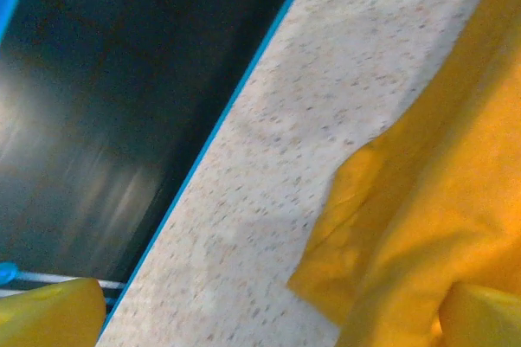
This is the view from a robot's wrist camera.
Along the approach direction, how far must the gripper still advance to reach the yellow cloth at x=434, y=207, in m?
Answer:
~0.031 m
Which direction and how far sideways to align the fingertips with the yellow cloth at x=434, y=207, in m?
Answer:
0.056 m right
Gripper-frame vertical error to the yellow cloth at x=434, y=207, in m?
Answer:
0.011 m up
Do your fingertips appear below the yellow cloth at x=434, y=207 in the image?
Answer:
yes
